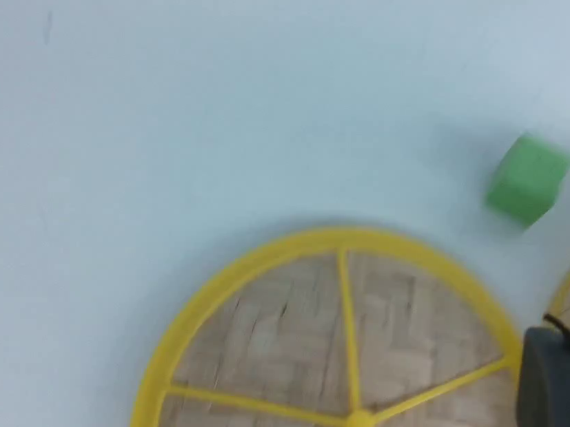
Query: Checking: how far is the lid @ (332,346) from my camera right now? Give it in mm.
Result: 328 millimetres
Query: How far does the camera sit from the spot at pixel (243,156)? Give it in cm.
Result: 39.9 centimetres
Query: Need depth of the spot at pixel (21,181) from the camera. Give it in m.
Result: 0.386 metres
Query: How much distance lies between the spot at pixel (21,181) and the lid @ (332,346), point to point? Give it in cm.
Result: 20.8 centimetres
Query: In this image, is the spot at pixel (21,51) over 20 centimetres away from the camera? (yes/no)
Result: yes
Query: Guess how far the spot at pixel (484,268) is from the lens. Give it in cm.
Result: 38.4 centimetres
